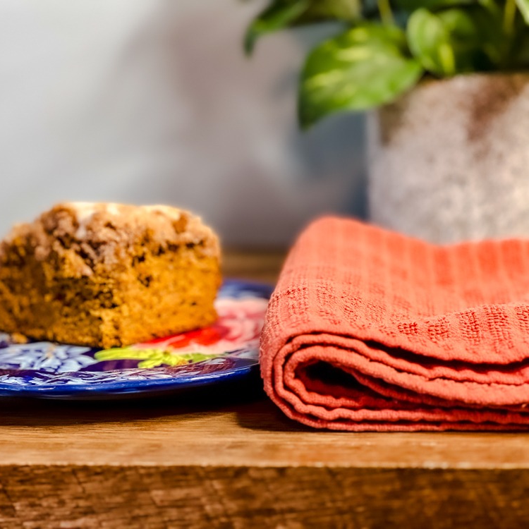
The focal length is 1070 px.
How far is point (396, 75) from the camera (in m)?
0.509
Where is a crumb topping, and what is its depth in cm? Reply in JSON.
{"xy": [104, 234], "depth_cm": 41.1}
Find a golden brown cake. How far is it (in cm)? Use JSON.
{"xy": [105, 274], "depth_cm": 41.1}
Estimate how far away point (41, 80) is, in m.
0.670
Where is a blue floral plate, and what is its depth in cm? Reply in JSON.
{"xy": [63, 365], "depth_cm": 38.8}
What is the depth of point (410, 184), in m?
0.539
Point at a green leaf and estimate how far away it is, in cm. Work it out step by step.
Location: (355, 72)
Edges: (299, 99), (405, 48)
Size in pixels = √((405 - 299)² + (99 - 48)²) = 118 px
Physical size ≈ 5.6 cm
Depth = focal length · physical size / size in pixels = 1070 · 5.6 / 118 = 50.8 cm
